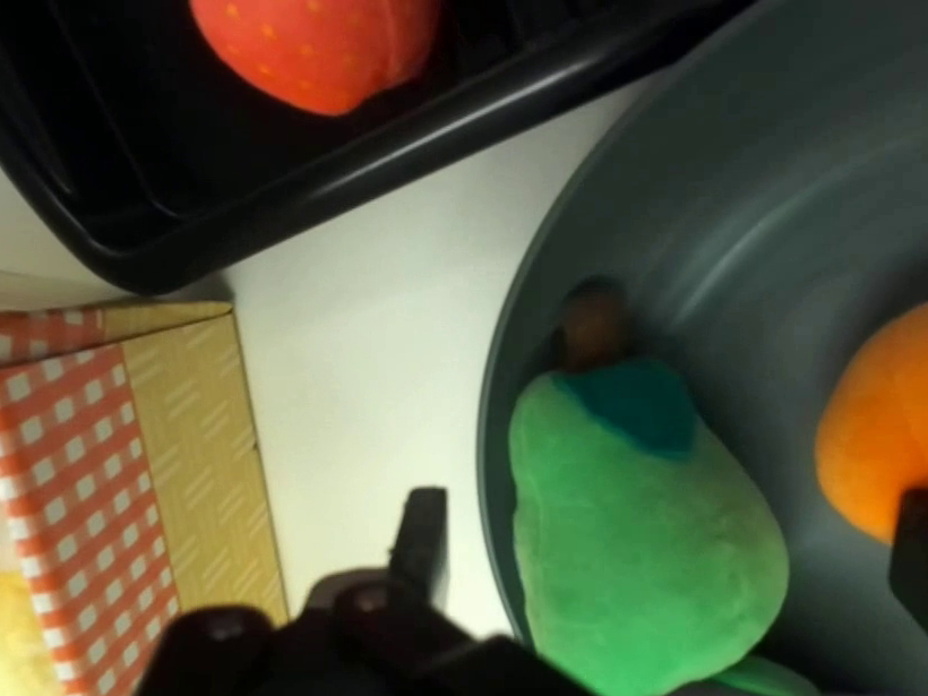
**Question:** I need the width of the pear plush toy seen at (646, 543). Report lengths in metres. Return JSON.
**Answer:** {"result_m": 0.050}

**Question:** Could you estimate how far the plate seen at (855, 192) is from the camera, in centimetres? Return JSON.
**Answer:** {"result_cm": 16.1}

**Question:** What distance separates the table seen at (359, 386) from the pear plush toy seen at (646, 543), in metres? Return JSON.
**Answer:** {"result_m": 0.132}

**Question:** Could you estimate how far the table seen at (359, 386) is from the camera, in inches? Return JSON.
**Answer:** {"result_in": 10.3}

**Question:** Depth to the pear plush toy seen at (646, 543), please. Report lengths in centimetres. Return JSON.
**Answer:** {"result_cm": 15.8}

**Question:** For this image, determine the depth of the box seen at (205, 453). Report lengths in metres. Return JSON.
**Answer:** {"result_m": 0.263}

